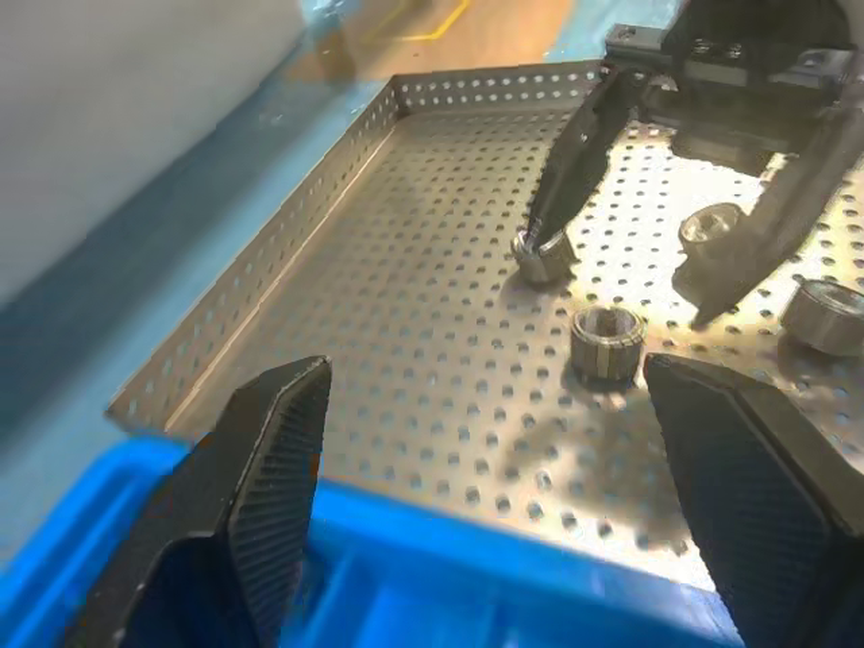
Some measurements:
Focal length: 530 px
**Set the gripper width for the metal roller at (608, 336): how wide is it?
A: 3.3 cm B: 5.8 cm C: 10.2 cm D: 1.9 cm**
A

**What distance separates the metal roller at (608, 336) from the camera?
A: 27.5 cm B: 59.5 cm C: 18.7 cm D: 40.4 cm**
A

